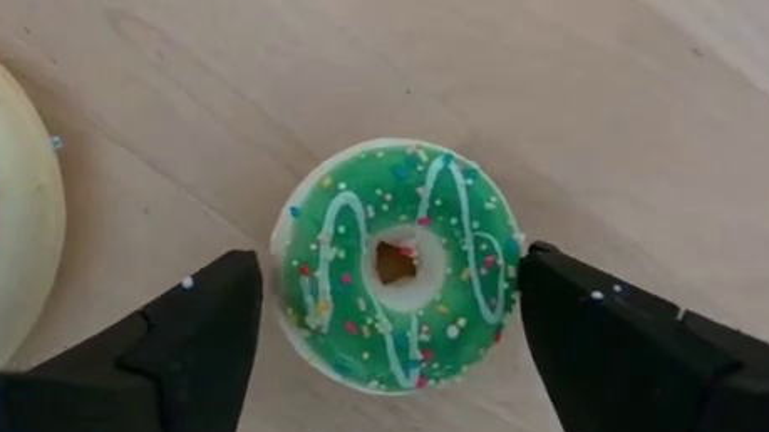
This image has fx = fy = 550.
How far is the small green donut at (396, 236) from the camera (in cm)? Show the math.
Physical size: about 4.5 cm
Edge pixels: (397, 139), (397, 392)
Size in pixels = 392 - 139 = 253 px
Depth = focal length * physical size / size in pixels = 550 * 4.5 / 253 = 9.8 cm
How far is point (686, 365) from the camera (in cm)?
6.2
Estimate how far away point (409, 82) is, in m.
0.118
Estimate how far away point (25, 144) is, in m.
0.095
